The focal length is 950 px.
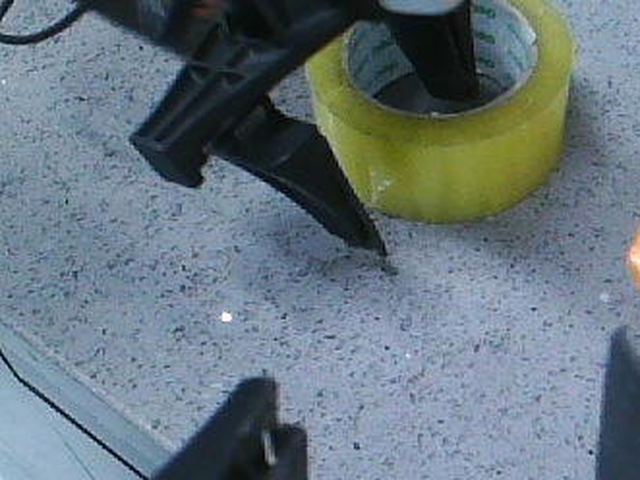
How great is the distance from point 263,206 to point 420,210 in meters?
0.068

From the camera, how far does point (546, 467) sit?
0.325 m

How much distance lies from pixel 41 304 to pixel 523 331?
188 millimetres

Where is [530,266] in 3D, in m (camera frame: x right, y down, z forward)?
(0.084, 0.011, 0.375)

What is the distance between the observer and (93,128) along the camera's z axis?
1.470ft

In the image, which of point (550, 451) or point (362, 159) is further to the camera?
point (362, 159)

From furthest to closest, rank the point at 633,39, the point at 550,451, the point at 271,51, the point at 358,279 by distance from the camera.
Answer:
the point at 633,39
the point at 358,279
the point at 550,451
the point at 271,51

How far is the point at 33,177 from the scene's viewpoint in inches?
17.07

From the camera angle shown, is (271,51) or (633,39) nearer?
(271,51)

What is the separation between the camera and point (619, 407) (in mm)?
97

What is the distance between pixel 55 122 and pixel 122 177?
0.051m

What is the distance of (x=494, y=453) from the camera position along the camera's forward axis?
1.085 ft

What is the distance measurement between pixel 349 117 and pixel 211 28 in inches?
2.82

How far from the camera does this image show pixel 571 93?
16.87 inches

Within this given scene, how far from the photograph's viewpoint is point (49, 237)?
412 millimetres

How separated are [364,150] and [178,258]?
0.292ft

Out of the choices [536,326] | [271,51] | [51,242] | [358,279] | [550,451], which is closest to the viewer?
[271,51]

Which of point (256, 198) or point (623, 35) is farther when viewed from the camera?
point (623, 35)

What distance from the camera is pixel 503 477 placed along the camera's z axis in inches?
12.82

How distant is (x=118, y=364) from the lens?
1.218ft

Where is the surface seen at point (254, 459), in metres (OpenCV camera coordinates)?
(-0.006, 0.021, 0.095)

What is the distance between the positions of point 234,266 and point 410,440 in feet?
0.342

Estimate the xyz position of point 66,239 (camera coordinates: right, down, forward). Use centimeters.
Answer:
(-10.4, -0.1, 41.0)
